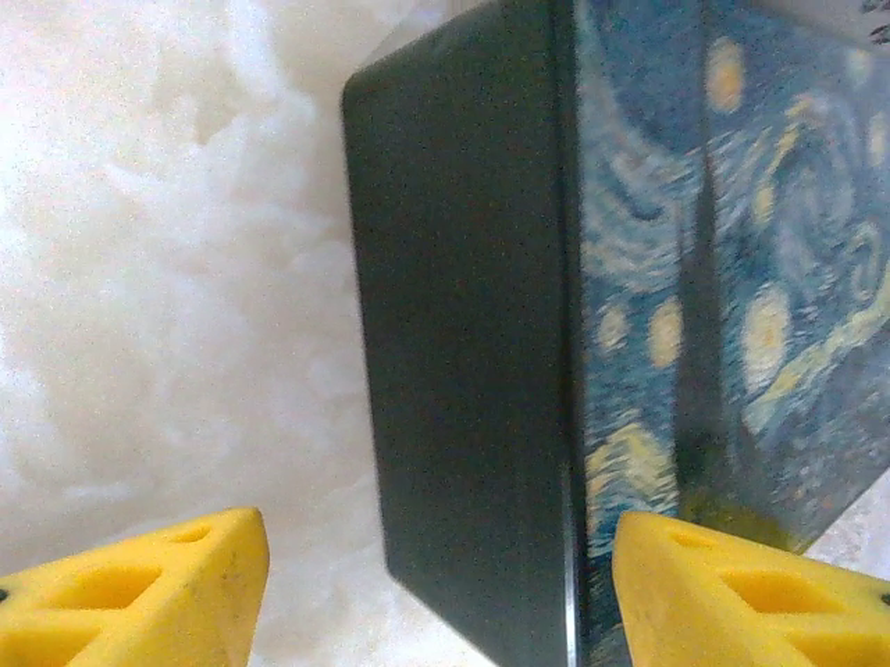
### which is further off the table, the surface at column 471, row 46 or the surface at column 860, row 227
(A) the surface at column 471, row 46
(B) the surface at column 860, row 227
B

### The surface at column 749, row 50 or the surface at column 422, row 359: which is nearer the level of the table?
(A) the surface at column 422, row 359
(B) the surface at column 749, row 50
A

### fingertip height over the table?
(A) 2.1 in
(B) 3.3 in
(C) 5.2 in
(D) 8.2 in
B

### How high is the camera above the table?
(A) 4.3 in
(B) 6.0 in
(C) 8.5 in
B

